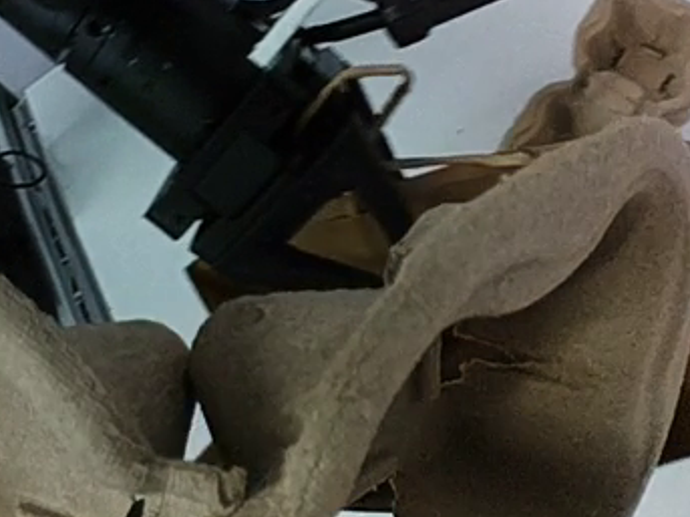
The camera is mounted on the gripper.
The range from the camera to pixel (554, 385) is 13 cm.
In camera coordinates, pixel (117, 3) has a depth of 20 cm.
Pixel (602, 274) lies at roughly 11 cm from the camera.
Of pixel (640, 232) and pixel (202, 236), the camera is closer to pixel (640, 232).
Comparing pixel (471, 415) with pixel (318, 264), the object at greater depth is pixel (318, 264).
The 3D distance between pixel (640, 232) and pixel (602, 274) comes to 1 cm.
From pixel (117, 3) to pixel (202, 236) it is 8 cm.
